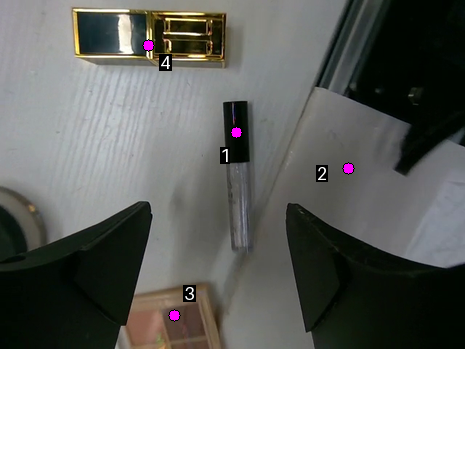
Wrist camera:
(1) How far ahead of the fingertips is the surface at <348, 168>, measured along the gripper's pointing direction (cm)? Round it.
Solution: Roughly 3 cm.
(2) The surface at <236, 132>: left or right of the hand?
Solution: Right.
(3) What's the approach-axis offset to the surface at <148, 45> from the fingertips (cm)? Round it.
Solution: Roughly 5 cm.
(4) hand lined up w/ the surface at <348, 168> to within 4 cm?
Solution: No.
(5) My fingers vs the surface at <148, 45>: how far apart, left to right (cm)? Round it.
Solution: 3 cm left.
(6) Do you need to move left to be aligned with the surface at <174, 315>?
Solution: Yes.
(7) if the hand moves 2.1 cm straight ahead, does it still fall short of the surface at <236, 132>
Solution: Yes.
